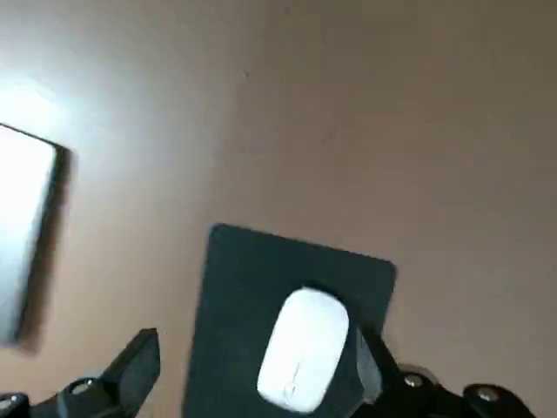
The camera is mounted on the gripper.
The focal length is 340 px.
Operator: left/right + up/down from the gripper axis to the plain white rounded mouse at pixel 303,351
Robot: 2.7 centimetres to the right, 6.8 centimetres down.
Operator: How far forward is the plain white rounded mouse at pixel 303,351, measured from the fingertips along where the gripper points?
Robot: Roughly 10.1 centimetres.
